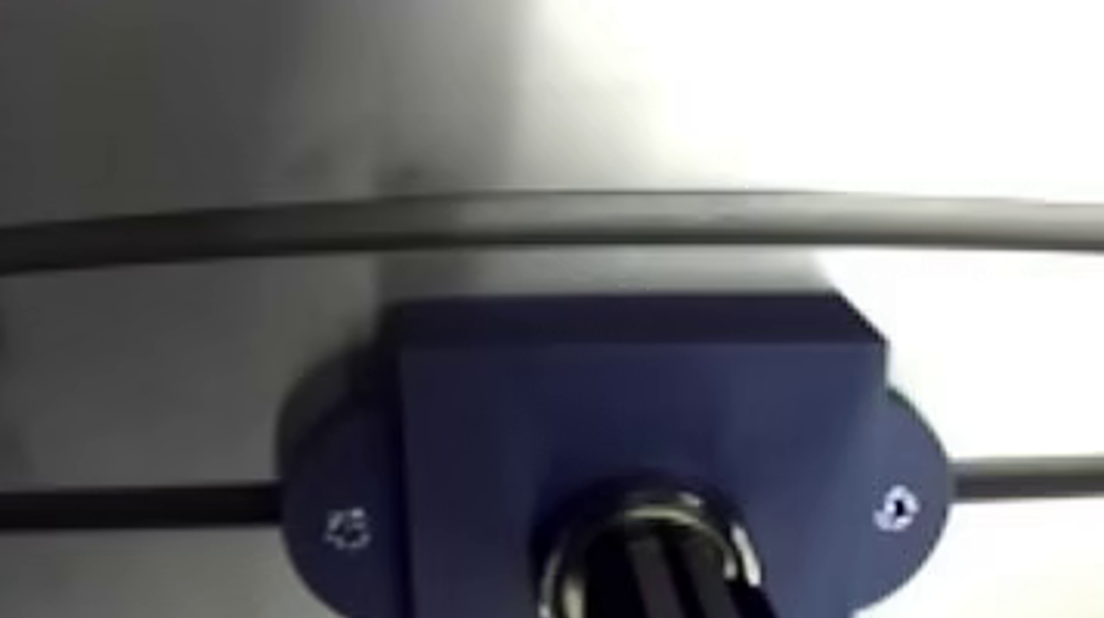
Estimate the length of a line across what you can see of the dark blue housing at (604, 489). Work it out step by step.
Physical span ≈ 11.7 cm
Opposite edges: (279, 522), (944, 456)
Span in pixels = √((944 - 279)² + (522 - 456)²) = 668 px
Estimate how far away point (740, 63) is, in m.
0.177
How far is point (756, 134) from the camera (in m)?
0.182
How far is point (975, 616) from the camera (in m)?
0.225
